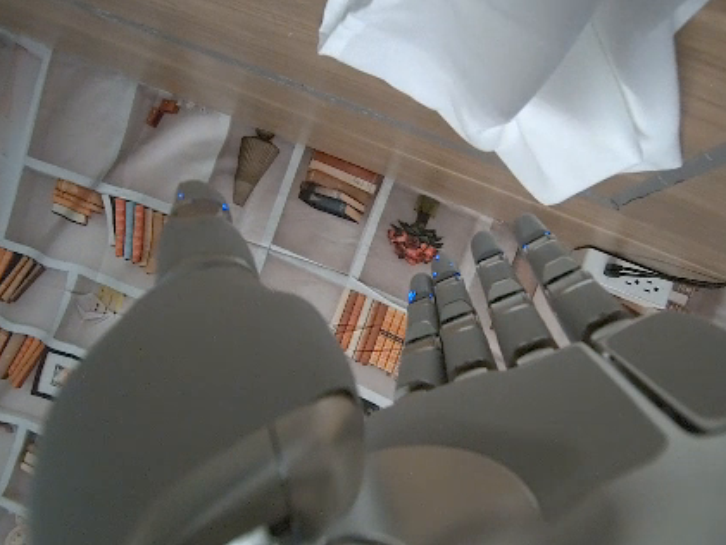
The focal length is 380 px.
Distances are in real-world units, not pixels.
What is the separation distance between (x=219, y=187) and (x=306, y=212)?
0.17m

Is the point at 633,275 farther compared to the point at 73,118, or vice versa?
the point at 73,118

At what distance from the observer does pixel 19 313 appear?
0.86 m

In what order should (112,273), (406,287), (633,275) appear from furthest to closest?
(112,273) > (406,287) > (633,275)

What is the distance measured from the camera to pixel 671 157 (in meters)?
0.22

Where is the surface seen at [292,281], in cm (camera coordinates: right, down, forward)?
(-12.0, 1.6, 70.9)

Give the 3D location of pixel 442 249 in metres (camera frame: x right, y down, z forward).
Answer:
(0.140, -0.037, 0.649)

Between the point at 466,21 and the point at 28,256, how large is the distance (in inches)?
38.21

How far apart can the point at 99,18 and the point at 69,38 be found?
226 millimetres

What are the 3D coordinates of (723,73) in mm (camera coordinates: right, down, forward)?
(171, -87, 160)

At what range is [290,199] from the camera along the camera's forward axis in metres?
0.71

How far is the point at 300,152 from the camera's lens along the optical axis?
2.339 ft

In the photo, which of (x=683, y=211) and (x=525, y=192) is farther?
(x=525, y=192)

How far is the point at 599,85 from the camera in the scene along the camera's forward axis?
17.0cm

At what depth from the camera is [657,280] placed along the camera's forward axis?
1.670 ft

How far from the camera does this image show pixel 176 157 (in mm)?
763

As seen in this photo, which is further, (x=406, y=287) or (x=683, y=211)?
(x=406, y=287)

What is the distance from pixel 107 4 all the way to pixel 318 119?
0.23 meters

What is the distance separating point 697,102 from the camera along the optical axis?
0.18 meters

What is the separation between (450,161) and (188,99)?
52.6 cm

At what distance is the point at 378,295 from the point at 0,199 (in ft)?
2.49

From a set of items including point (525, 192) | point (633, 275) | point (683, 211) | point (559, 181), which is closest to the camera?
point (559, 181)

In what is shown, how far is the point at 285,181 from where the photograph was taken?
0.72 metres
